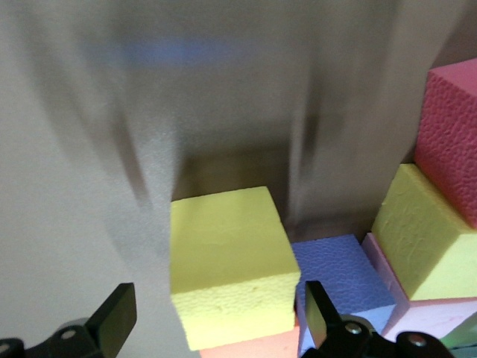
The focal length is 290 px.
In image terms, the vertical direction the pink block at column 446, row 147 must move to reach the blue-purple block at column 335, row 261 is down.
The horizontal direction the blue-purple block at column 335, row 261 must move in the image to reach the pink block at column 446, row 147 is right.
